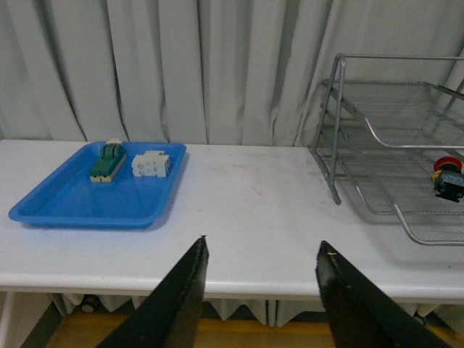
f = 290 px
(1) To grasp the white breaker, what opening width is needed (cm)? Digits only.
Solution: 8.2
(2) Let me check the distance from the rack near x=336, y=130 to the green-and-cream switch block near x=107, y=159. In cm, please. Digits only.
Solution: 50.7
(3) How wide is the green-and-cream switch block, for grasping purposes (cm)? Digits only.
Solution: 5.7
